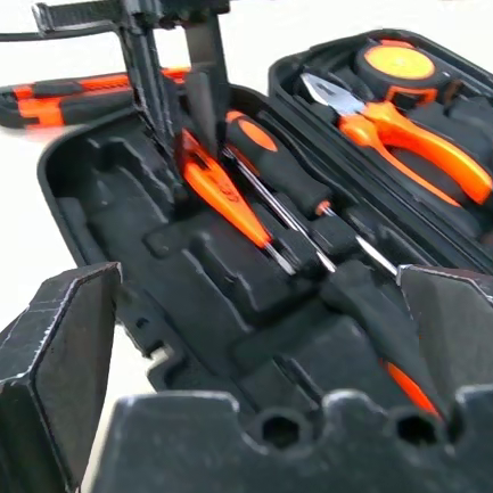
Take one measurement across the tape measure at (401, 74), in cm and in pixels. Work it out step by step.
Actual span: about 5.8 cm
Edges: (360, 51), (437, 95)
Span in pixels = sqrt((437 - 360)^2 + (95 - 51)^2) = 89 px
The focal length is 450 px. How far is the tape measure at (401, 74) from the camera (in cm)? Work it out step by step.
Distance = focal length * actual span / span in pixels = 450 * 5.8 / 89 = 29.3 cm
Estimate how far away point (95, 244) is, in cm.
20.4
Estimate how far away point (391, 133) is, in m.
0.26
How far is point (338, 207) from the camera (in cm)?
23.0
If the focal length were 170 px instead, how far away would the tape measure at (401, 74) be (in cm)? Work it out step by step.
Distance = focal length * actual span / span in pixels = 170 * 5.8 / 89 = 11.1 cm
